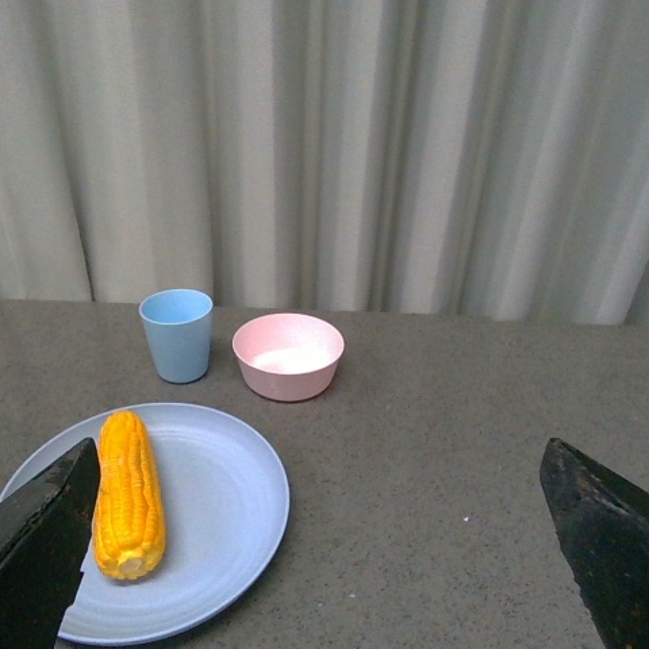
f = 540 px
**Question:** To reach the plate at x=225, y=486, which way would the corn at x=127, y=513 need to slide across the image, right or left?
**Answer:** Right.

**Question:** If the goal is to widen the gap to the plate at x=225, y=486, should the gripper travel up or down in the image?
**Answer:** Up.

**Question:** moving the gripper 8 cm forward: do the fingertips end up short of the corn at x=127, y=513? (Y/N)
**Answer:** Y.

